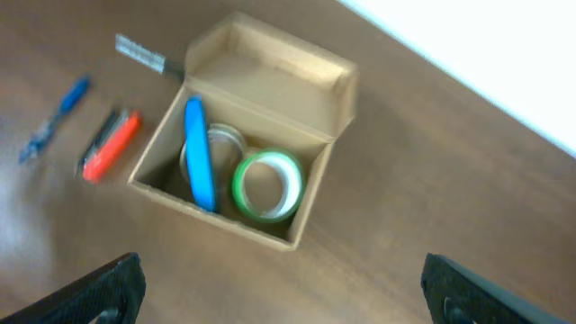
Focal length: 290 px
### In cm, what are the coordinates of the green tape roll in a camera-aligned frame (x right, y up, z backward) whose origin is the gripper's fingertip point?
(-1.3, 3.9, -28.7)

